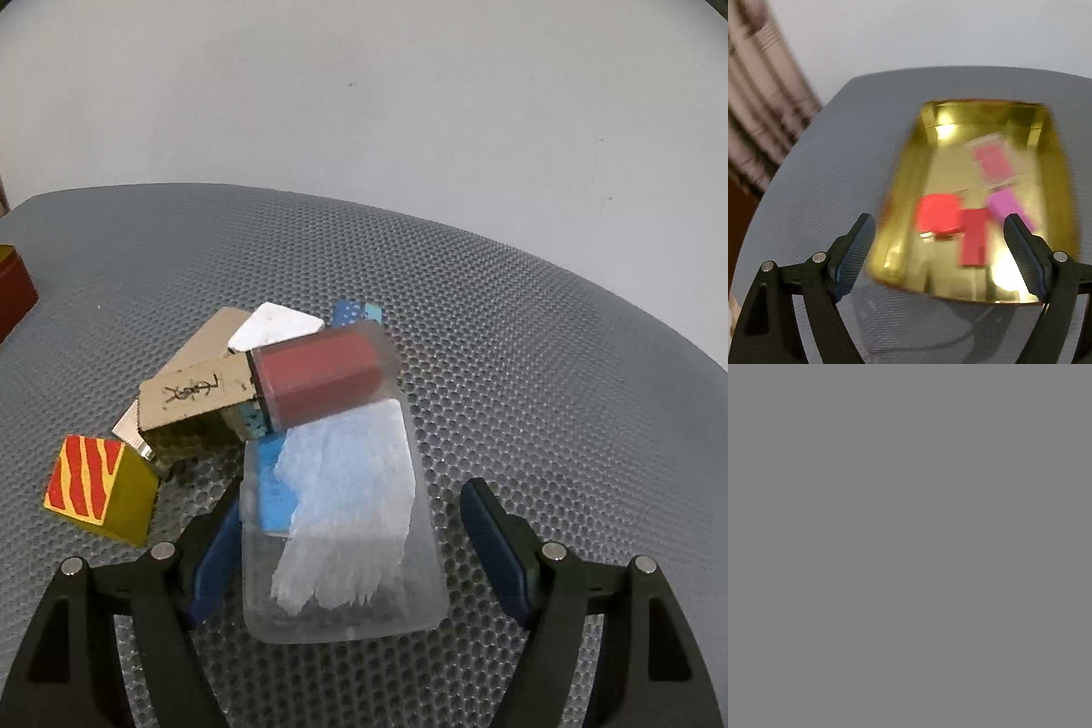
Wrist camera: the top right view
Give me the range from the camera to the gold tin at pixel (904, 169). Use inches. Digits only.
=> 8.4
What width must the gripper clear to close on the red rounded case at pixel (937, 213) (inches)? Digits only.
=> 1.8
I need the actual distance from the red rounded case at pixel (937, 213) to the red block at pixel (975, 241), not the on-screen one. Use inches. Digits only.
=> 1.8
Which is nearer to the camera, would you say: the pink block at pixel (1007, 208) or the pink insert at pixel (994, 159)?
=> pink block
